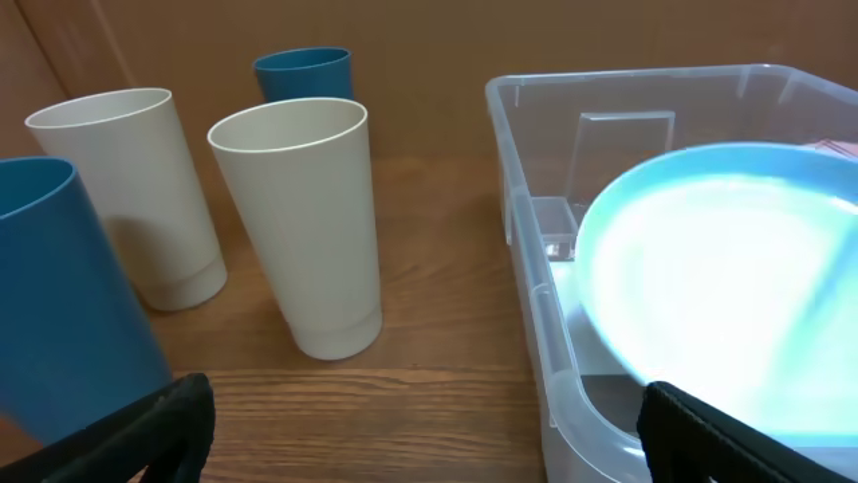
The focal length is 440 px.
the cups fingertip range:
16.8 centimeters.
